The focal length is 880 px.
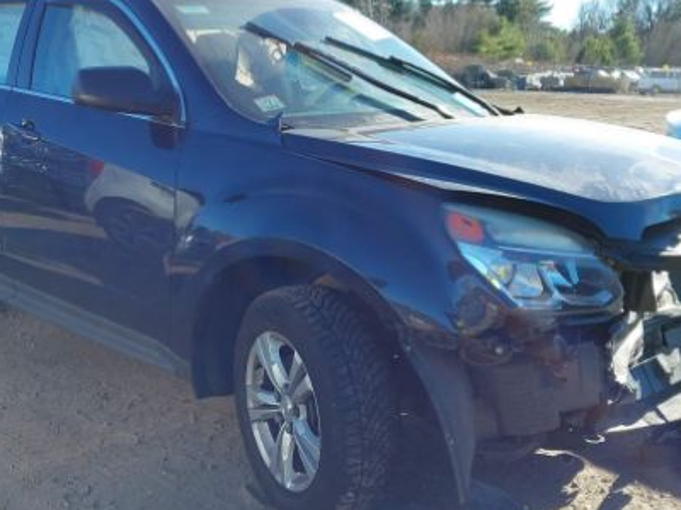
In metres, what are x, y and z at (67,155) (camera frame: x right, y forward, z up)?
(-1.21, 3.86, 0.44)

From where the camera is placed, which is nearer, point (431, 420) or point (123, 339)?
point (431, 420)

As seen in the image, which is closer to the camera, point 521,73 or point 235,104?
point 235,104

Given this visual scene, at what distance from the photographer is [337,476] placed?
9.71 feet

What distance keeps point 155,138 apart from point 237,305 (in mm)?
753

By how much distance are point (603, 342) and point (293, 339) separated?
3.36 ft

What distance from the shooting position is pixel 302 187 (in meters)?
3.08

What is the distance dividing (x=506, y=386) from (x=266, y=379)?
3.19 ft

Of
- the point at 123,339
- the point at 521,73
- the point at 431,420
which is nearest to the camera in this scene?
the point at 431,420

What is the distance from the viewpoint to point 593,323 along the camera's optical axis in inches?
113

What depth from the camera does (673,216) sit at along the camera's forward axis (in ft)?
10.3

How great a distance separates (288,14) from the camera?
4209 millimetres

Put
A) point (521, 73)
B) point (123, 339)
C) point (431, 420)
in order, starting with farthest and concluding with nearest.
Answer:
point (521, 73) > point (123, 339) > point (431, 420)

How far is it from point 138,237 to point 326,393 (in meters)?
1.16

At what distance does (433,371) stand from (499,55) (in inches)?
2818

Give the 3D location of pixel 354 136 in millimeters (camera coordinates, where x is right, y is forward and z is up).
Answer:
(52, 3264, 435)

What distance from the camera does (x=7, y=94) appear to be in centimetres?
427

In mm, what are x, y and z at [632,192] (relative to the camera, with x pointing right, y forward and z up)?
(992, 3063, 210)

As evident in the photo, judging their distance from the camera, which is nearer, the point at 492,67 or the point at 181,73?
the point at 181,73

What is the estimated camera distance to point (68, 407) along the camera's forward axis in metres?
4.18

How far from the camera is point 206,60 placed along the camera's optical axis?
3.60m

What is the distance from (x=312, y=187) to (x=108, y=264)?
1.18 meters

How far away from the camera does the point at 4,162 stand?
4.19 m
